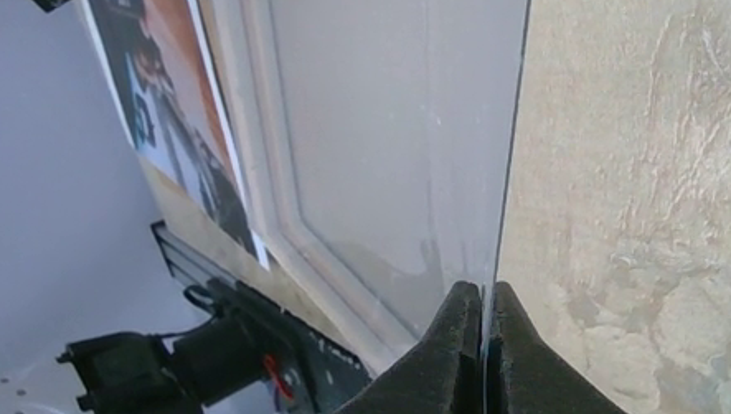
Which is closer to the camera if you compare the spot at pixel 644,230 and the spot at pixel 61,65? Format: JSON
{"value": "spot at pixel 644,230"}
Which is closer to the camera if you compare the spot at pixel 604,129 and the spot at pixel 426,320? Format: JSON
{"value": "spot at pixel 604,129"}
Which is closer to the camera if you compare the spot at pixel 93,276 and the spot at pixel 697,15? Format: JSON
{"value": "spot at pixel 697,15"}
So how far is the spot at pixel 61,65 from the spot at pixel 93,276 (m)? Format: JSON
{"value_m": 0.230}
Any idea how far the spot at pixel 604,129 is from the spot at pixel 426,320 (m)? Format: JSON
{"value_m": 0.176}
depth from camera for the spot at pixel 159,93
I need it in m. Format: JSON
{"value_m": 0.605}
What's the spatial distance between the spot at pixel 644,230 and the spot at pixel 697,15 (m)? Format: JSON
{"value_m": 0.067}
